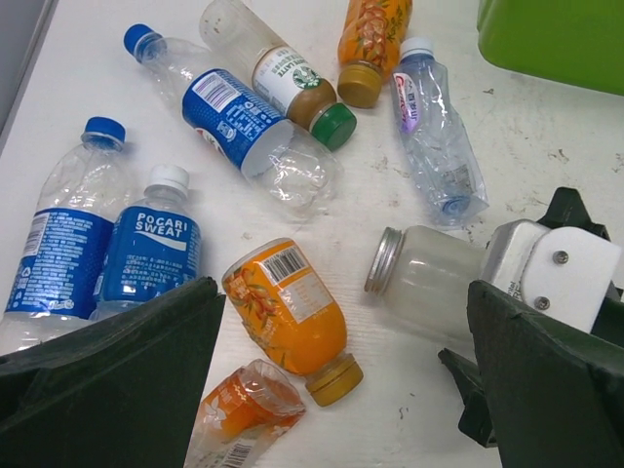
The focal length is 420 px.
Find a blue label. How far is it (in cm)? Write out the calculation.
Pixel: (230, 116)
Endpoints: (205, 139), (249, 88)
Size in the image = √((249 − 205)² + (139 − 88)²) = 67 px
Physical size ≈ 5.6 cm
Distance = focal length × physical size ÷ size in the image = 420 × 5.6 ÷ 67 = 35.1 cm
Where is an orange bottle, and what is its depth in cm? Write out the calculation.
Pixel: (377, 19)
Endpoints: (339, 42), (399, 57)
Size in the image = √((399 − 339)² + (57 − 42)²) = 62 px
Physical size ≈ 5.6 cm
Distance = focal length × physical size ÷ size in the image = 420 × 5.6 ÷ 62 = 37.9 cm
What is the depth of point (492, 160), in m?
0.403
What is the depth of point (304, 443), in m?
0.314
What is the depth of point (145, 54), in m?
0.368
